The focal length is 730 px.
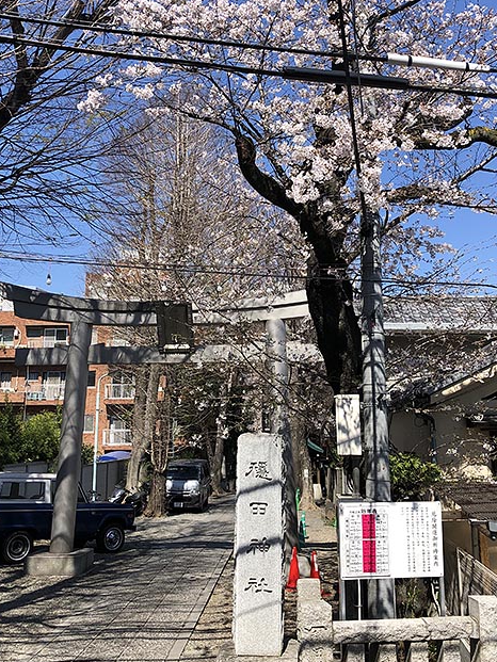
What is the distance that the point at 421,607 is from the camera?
30.2 feet

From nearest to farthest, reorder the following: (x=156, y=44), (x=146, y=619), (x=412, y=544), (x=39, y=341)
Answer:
(x=412, y=544) < (x=156, y=44) < (x=146, y=619) < (x=39, y=341)

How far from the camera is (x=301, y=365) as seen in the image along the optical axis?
14.8m

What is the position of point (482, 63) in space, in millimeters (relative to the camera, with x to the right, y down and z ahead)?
(3262, -3730, 10005)

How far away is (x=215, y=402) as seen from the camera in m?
21.9

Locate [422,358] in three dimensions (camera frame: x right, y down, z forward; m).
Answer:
(3.10, 0.49, 12.88)

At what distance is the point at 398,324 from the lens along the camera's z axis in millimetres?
15578

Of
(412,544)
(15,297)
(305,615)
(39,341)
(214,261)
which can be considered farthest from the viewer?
(39,341)

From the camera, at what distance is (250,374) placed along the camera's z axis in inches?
695

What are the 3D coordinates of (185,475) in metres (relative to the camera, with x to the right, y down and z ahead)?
(-2.65, 6.05, 30.40)

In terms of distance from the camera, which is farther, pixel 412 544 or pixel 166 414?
pixel 166 414

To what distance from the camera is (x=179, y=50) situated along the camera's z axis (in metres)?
9.19

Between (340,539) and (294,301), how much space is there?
7.14m

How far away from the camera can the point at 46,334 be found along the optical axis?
45545mm

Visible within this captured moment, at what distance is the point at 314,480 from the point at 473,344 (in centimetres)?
2622

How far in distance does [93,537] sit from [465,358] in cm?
987

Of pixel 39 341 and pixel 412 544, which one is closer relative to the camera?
pixel 412 544

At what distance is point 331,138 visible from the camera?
31.5 feet

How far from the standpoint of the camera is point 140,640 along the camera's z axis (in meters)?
9.77

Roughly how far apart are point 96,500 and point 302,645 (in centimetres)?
1495

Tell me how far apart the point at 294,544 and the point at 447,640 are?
8125mm

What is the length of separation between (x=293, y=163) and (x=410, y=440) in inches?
246

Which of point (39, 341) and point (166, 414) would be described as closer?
point (166, 414)
